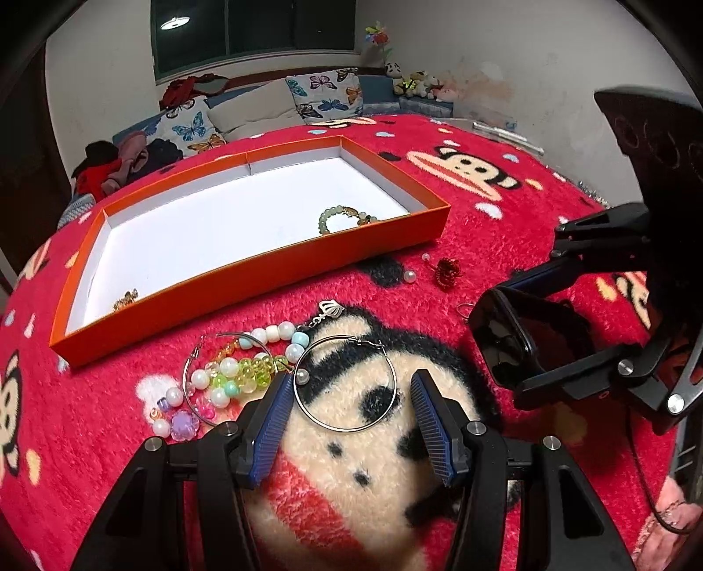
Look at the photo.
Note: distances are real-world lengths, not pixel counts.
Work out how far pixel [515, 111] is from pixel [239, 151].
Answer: 200.4 centimetres
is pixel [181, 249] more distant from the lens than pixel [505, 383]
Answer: Yep.
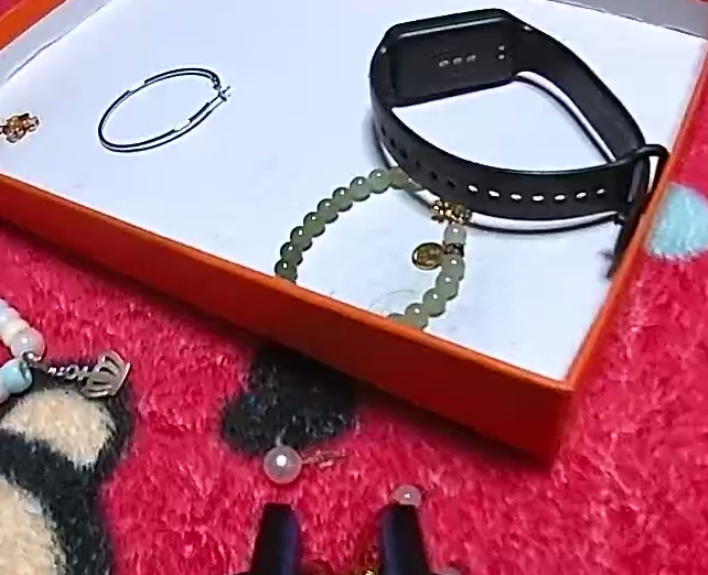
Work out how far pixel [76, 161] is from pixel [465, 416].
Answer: 17.3 centimetres
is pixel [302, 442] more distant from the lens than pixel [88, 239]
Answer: Nope.
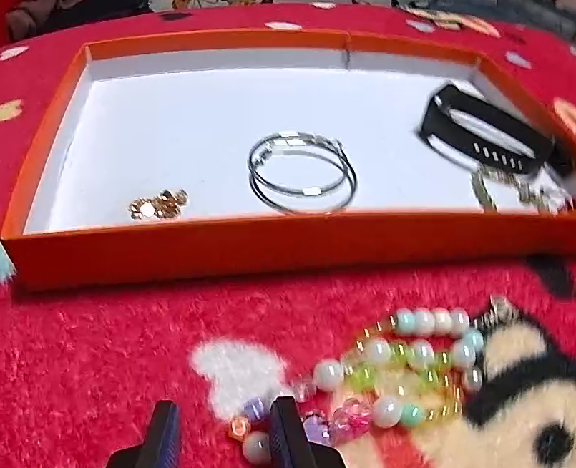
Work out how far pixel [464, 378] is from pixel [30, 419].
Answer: 15.0 centimetres
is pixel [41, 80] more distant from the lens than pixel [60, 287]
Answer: Yep.
